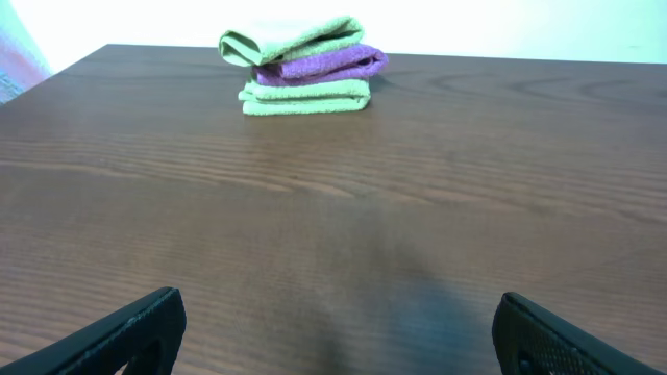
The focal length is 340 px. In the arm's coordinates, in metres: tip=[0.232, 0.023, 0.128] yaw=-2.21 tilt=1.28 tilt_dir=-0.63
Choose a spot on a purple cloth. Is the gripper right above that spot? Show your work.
Purple cloth: at (355, 61)
Spot straight below the gripper: below the picture
Offset right in the picture ≈ 0.021 m
Offset up in the picture ≈ 0.361 m
Picture right, in the arm's axes = (cos(yaw), sin(yaw)) = (cos(-2.21), sin(-2.21)) = (-0.597, -0.803)
Picture up, in the arm's axes = (-sin(yaw), cos(yaw)) = (0.803, -0.597)
Move = offset right × picture right + offset up × picture up = 0.021 × (-0.597, -0.803) + 0.361 × (0.803, -0.597) = (0.277, -0.232) m
Goal = tip + move = (0.232, 0.023) + (0.277, -0.232) = (0.509, -0.209) m
Distance to move = √(0.277² + (-0.232)²) = 0.361 m
Lined up (within 0.02 m)? 0.361 ≥ 0.02, so no
